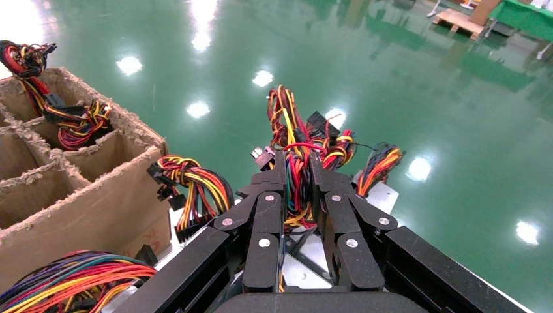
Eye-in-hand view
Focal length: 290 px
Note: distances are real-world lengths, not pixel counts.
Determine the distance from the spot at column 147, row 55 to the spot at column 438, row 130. Approx. 2.80 metres.
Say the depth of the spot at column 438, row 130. Approx. 2.79 metres.
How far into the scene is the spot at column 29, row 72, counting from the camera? Approx. 0.42 metres.
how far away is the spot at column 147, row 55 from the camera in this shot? Approx. 2.44 metres.
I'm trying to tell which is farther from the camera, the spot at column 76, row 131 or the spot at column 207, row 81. The spot at column 207, row 81.
